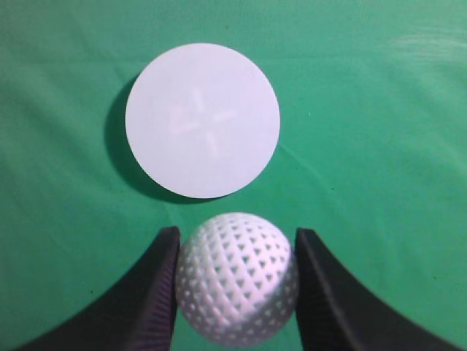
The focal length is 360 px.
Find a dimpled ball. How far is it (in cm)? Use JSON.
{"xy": [237, 273], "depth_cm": 9.6}
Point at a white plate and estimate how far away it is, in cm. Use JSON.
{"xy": [203, 117], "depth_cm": 27.6}
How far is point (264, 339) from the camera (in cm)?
10.1
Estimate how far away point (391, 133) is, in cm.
27.7
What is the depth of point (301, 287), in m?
0.101
